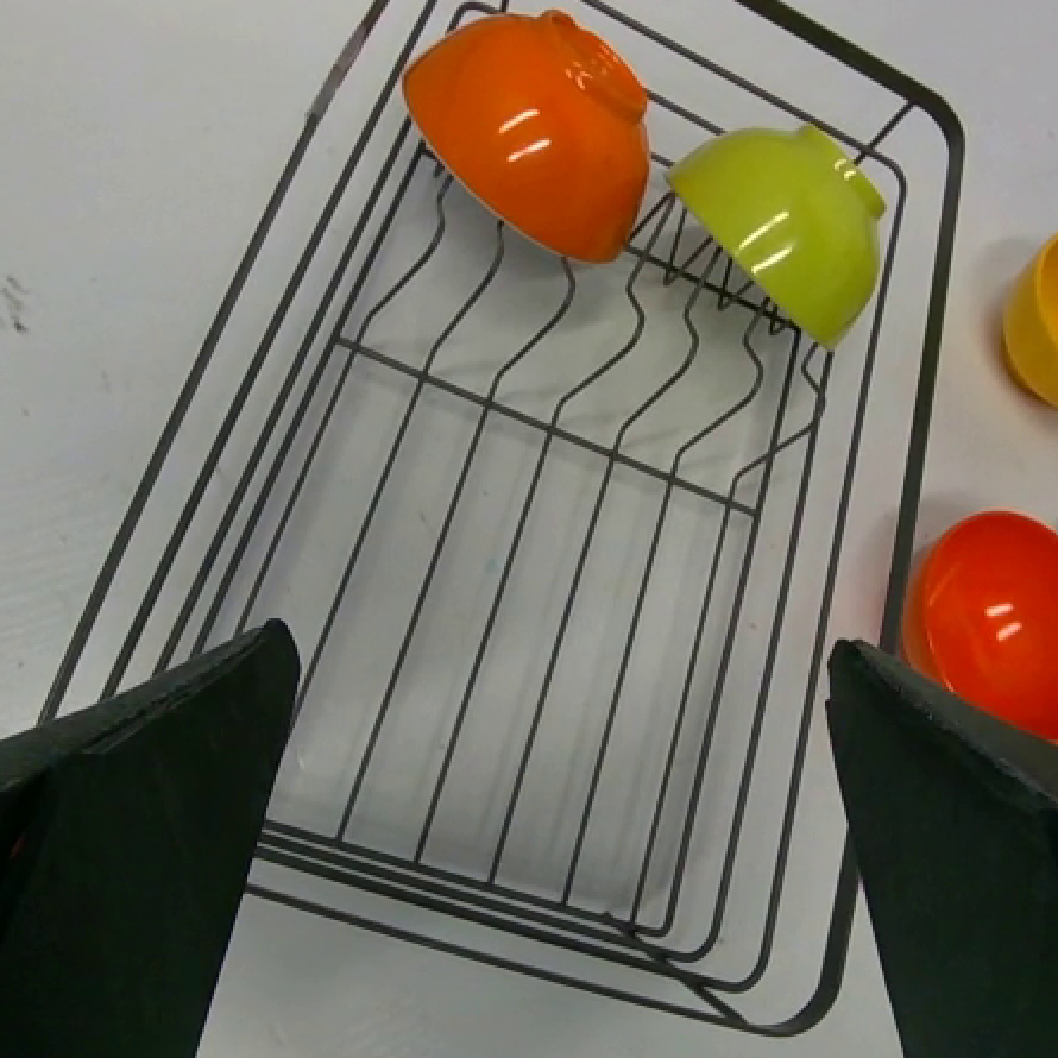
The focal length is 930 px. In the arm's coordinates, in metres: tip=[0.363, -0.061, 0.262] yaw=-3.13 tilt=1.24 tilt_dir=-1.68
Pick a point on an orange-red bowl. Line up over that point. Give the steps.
Orange-red bowl: pixel (533, 131)
Spot straight below the gripper: (379, 779)
Gap right in the picture ≈ 0.025 m
Gap up in the picture ≈ 0.233 m
Picture right, in the arm's axes = (cos(yaw), sin(yaw)) = (cos(-3.13), sin(-3.13)) = (-1.000, -0.012)
Picture up, in the arm's axes = (-sin(yaw), cos(yaw)) = (0.012, -1.000)
Move = gap right × picture right + gap up × picture up = 0.025 × (-1.000, -0.012) + 0.233 × (0.012, -1.000) = (-0.022, -0.233) m
New position = tip + move = (0.363, -0.061) + (-0.022, -0.233) = (0.341, -0.294) m
Length of the move = √((-0.022)² + (-0.233)²) = 0.234 m
Lined up already (within 0.02 m)? 0.234 ≥ 0.02, so no
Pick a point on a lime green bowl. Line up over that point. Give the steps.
Lime green bowl: pixel (783, 217)
Spot straight below the gripper: (379, 779)
Gap right in the picture ≈ 0.128 m
Gap up in the picture ≈ 0.217 m
Picture right, in the arm's axes = (cos(yaw), sin(yaw)) = (cos(-3.13), sin(-3.13)) = (-1.000, -0.012)
Picture up, in the arm's axes = (-sin(yaw), cos(yaw)) = (0.012, -1.000)
Move = gap right × picture right + gap up × picture up = 0.128 × (-1.000, -0.012) + 0.217 × (0.012, -1.000) = (-0.125, -0.219) m
New position = tip + move = (0.363, -0.061) + (-0.125, -0.219) = (0.238, -0.280) m
Length of the move = √((-0.125)² + (-0.219)²) = 0.252 m
Lined up already (within 0.02 m)? 0.252 ≥ 0.02, so no
